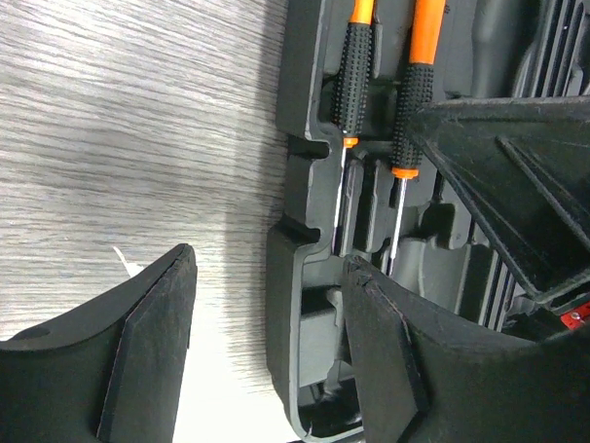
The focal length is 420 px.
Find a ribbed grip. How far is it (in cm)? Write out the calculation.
Pixel: (354, 67)
Edge pixels: (344, 135), (360, 23)
Span in pixels = √((360 - 344)² + (135 - 23)²) = 113 px
Real span ≈ 4.1 cm
Depth = focal length · real span / span in pixels = 420 · 4.1 / 113 = 15.2 cm
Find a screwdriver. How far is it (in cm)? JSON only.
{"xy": [418, 62], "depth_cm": 16.9}
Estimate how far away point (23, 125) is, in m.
0.13
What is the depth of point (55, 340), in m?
0.07
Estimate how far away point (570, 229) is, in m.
0.13
